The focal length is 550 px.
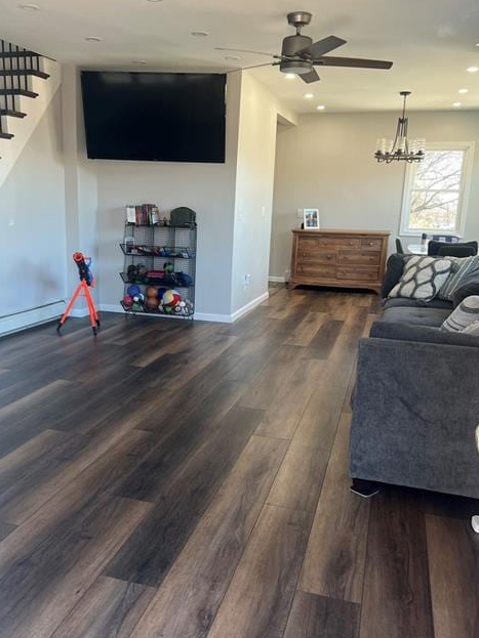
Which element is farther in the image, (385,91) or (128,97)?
(385,91)

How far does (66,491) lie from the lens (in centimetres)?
256

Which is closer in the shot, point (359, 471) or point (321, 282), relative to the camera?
point (359, 471)

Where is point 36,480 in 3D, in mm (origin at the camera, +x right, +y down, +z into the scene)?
(-993, 793, 2644)

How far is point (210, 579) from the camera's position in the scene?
79.1 inches

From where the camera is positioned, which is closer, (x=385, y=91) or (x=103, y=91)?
(x=103, y=91)

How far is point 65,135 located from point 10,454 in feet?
13.6

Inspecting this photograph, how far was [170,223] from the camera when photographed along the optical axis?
6123 mm

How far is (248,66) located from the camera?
5.56 m

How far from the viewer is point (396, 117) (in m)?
8.67

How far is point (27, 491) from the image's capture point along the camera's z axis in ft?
8.35

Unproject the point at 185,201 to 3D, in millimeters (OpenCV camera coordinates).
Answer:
(-609, -1313, 6200)

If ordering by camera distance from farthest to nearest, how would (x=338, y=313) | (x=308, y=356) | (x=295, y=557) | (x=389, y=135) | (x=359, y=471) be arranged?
(x=389, y=135), (x=338, y=313), (x=308, y=356), (x=359, y=471), (x=295, y=557)

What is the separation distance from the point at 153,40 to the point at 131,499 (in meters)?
3.87

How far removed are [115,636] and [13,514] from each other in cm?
88

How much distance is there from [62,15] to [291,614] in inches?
168

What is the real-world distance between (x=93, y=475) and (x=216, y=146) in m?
4.06

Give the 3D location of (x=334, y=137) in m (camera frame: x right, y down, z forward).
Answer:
(1.51, -2.87, 8.93)

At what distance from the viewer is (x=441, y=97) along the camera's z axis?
7207 millimetres

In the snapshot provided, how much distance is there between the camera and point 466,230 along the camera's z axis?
8.70 m

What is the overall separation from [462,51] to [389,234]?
3829mm

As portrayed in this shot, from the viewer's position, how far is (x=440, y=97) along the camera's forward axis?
7.21 metres

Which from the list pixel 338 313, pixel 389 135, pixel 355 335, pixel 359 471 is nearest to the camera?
pixel 359 471
